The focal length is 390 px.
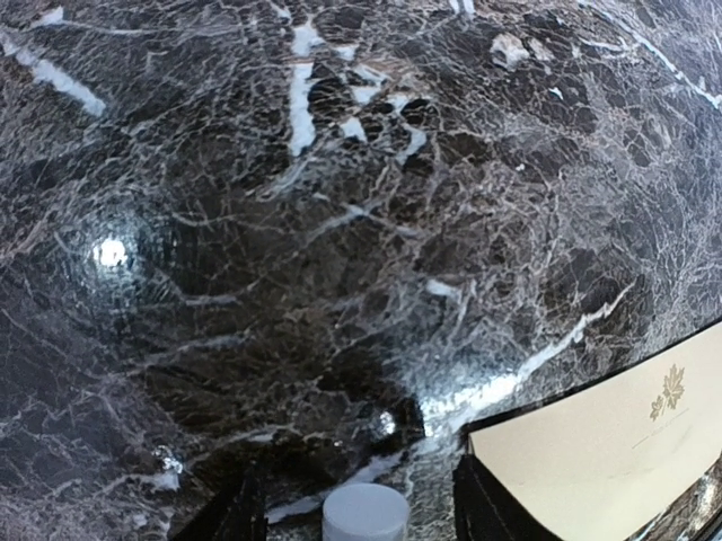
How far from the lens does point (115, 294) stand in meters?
0.084

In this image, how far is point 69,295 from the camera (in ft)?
0.266

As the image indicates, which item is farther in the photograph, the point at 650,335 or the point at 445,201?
the point at 650,335

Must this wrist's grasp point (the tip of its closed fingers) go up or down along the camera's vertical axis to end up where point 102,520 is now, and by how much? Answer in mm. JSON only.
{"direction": "down", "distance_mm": 22}

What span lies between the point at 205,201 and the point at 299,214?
23mm

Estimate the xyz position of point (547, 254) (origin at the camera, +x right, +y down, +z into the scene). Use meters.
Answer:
(0.062, -0.006, 0.112)

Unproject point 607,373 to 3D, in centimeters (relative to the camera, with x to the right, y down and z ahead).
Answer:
(9.8, 3.9, 12.3)

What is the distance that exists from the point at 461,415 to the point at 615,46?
6.31 inches

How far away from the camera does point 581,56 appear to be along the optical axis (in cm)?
11.4

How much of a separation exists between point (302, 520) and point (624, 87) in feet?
0.650

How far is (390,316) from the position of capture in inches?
3.97

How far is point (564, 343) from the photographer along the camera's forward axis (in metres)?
0.116

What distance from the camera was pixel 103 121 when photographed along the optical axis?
0.265 ft

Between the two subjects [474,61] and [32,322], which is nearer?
[32,322]

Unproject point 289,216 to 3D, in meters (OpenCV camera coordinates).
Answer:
(-0.015, -0.013, 0.093)

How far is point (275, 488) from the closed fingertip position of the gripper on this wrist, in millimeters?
25

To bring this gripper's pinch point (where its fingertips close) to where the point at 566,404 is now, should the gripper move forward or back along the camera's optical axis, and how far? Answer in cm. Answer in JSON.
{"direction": "forward", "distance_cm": 2.4}

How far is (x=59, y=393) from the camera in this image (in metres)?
0.081

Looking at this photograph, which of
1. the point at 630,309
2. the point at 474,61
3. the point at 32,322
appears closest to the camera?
the point at 32,322

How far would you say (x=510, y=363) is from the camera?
0.111 m

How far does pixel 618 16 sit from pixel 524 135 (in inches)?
3.96

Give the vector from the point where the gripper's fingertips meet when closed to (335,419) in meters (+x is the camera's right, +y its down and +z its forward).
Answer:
(-0.007, -0.014, 0.007)

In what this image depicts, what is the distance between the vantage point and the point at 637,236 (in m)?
0.123

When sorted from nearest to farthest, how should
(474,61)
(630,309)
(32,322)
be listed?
(32,322), (474,61), (630,309)

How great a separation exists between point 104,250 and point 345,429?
0.079 m

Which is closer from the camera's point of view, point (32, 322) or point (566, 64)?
point (32, 322)

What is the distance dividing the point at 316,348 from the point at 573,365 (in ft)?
0.296
